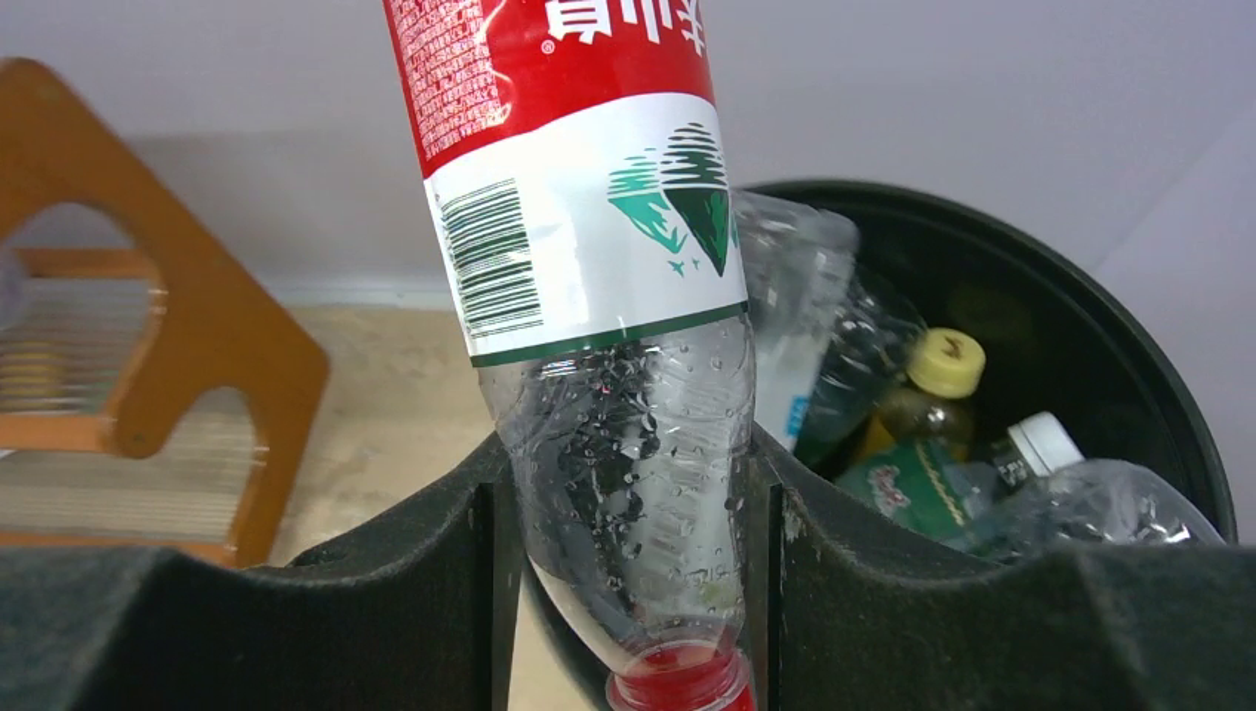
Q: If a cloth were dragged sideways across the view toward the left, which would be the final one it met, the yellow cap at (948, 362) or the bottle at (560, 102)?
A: the bottle
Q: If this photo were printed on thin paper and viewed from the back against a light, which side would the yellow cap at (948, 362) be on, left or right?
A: left
